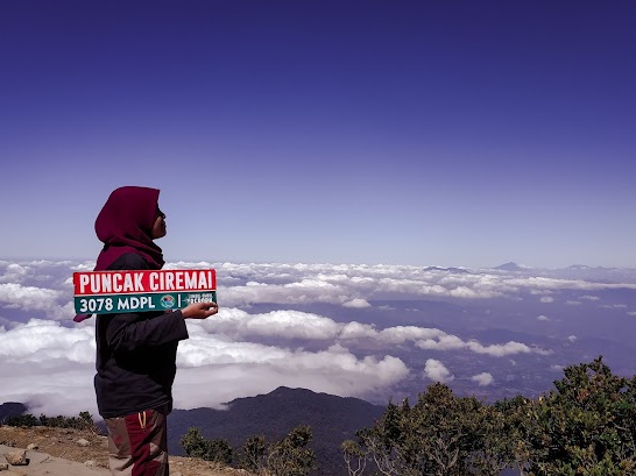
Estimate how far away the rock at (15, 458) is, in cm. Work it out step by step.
Edge pixels: (5, 457), (28, 457)
Actual size: about 37.7 cm
Size in the image = 28 - 5 = 23 px
Focal length: about 450 px
Distance = focal length * actual size / size in the image = 450 * 37.7 / 23 = 737.6 cm
